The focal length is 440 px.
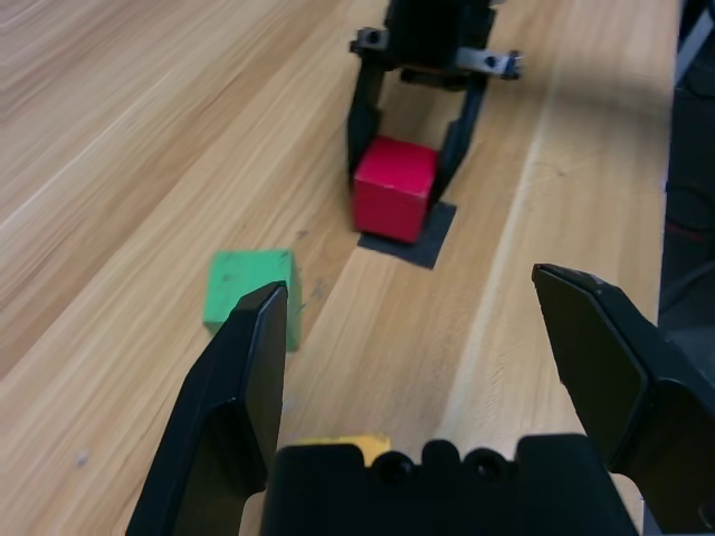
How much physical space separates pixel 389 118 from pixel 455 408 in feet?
0.736

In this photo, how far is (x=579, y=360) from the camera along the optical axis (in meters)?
0.097

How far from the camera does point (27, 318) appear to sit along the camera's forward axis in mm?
246

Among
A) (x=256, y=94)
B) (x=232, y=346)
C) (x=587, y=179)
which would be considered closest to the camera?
(x=232, y=346)

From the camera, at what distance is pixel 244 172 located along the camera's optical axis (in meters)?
0.309

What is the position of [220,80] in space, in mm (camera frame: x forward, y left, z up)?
(371, 117, 160)

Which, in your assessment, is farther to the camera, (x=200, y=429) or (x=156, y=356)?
(x=156, y=356)

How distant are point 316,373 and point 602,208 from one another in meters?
0.209

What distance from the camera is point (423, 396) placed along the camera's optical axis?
0.217m

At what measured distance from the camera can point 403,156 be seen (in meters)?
0.249

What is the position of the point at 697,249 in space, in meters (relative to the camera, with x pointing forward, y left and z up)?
(1.245, -0.966, 0.058)

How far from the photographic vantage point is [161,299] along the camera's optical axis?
0.251 m

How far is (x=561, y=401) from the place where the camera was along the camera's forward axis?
0.214 meters

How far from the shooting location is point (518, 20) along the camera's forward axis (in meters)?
0.410

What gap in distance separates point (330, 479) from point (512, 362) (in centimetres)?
18.6

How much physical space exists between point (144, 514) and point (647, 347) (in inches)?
3.34

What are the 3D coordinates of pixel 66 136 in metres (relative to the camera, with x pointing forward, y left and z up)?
(0.335, 0.224, 0.102)

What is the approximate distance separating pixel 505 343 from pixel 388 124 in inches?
7.50

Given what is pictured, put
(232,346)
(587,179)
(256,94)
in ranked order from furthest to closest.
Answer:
(256,94) > (587,179) > (232,346)

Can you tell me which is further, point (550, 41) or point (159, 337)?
point (550, 41)

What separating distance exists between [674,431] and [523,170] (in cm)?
25.7

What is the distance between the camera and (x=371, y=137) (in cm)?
25.8

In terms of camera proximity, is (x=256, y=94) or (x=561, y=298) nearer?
(x=561, y=298)
